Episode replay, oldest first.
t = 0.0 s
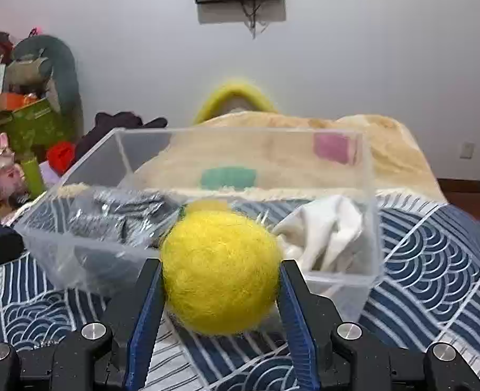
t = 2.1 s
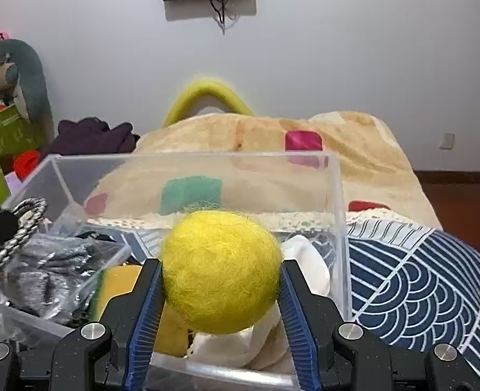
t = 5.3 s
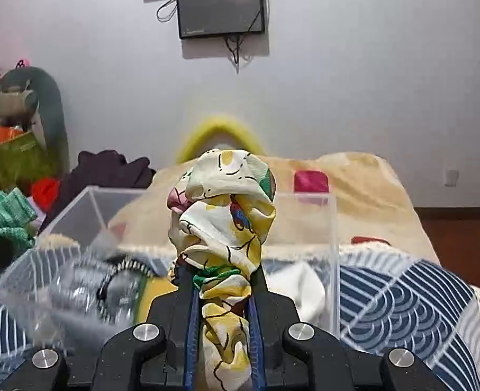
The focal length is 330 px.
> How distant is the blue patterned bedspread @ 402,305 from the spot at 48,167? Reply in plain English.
Somewhere around 71.8 inches.
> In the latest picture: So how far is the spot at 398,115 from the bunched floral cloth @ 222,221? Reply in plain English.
My estimate is 64.2 inches.
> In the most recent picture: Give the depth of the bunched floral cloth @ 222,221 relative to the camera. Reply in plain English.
That's 4.3 inches.
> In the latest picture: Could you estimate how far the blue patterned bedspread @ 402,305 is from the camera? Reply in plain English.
Looks like 9.2 inches.
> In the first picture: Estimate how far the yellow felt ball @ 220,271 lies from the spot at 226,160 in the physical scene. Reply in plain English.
It's about 8.6 inches.
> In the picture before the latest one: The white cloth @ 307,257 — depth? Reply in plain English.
About 7.0 inches from the camera.
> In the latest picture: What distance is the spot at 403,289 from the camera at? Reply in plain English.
Around 9.7 inches.
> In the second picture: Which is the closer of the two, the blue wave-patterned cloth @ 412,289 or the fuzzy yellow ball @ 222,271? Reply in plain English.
The fuzzy yellow ball is in front.
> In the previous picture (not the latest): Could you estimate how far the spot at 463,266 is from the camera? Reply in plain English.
That's 8.2 inches.
